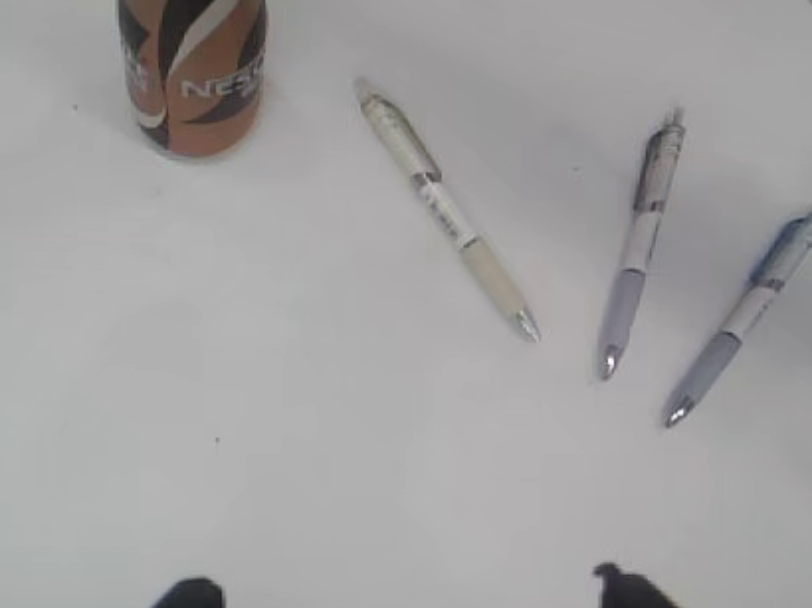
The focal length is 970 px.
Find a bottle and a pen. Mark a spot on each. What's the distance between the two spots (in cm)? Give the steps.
Bottle: at (189, 0), depth ~ 34.1 cm
Pen: at (391, 125), depth ~ 45.7 cm
Gap across the image ~ 7.1 cm
Depth gap = 45.7 - 34.1 = 11.6 cm
Total distance = sqrt(gap across the image**2 + depth gap**2) = sqrt(7.1**2 + 11.6**2) = 13.6 cm
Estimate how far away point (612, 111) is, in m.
0.49
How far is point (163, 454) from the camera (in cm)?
40.9
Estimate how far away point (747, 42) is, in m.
0.51
